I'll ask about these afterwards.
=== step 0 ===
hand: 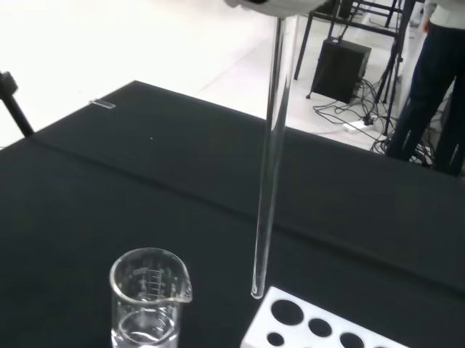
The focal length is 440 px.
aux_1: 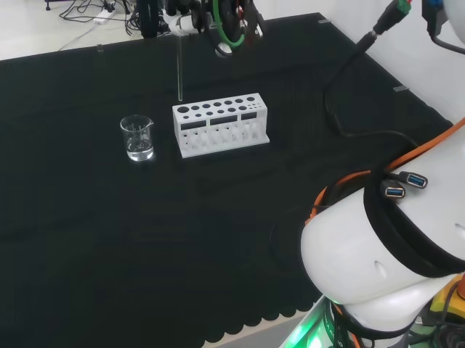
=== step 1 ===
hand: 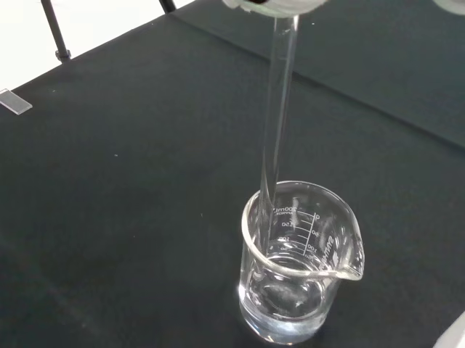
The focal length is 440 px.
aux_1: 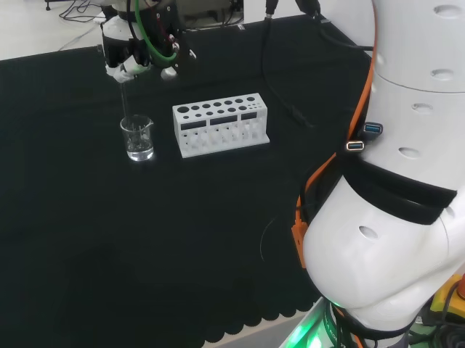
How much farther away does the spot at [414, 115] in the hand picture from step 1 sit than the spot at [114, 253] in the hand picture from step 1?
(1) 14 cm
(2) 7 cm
1
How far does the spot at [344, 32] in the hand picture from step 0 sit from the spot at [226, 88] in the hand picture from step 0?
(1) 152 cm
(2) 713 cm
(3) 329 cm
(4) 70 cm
1
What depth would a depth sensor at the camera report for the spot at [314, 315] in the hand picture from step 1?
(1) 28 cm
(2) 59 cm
1
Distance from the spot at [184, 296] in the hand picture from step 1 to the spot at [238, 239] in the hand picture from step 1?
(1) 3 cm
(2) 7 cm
2
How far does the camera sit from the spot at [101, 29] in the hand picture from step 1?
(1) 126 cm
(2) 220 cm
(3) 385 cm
1
